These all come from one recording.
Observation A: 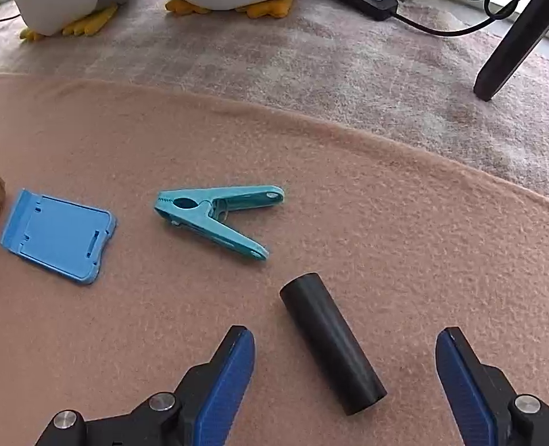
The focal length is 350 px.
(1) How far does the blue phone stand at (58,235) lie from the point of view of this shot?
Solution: 6.3 in
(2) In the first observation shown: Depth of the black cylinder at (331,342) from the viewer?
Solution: 4.5 in
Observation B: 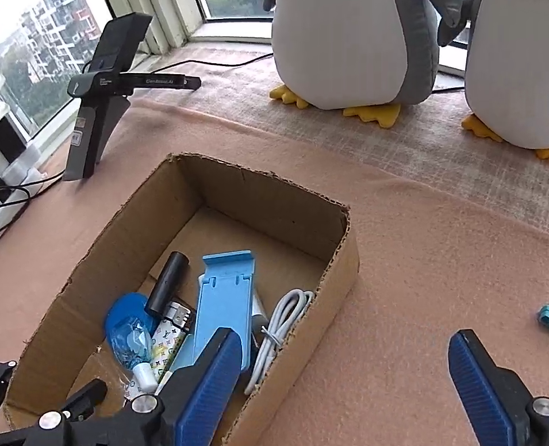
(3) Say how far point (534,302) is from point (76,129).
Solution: 20.0 in
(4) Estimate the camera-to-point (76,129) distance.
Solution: 15.6 in
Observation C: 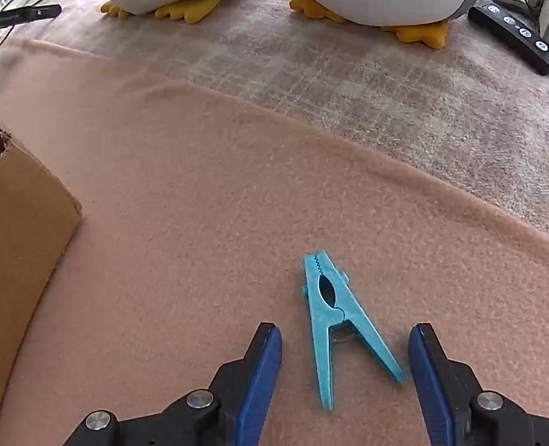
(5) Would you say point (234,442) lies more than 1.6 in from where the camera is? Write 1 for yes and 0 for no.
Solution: 1
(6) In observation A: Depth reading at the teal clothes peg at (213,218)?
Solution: 5.8 in
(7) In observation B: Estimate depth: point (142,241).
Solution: 10.7 in
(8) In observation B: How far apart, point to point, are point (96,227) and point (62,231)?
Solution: 2.5 in
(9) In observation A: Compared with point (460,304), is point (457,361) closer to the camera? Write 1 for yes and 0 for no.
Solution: 1
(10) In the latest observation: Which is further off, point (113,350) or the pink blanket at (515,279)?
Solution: point (113,350)
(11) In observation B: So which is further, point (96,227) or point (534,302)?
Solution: point (96,227)
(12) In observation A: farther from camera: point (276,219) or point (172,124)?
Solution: point (172,124)
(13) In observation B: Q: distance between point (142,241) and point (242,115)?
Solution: 7.3 in
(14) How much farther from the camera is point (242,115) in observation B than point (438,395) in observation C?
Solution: 12.2 in
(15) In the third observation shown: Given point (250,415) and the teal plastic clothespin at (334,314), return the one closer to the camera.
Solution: point (250,415)
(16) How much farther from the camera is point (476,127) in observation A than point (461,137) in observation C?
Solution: 0.9 in
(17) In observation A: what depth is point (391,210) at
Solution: 5.7 in
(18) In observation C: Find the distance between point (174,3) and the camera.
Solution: 8.8 in
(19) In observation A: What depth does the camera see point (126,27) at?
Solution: 9.7 in
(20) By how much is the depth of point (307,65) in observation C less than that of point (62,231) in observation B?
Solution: 7.6 in
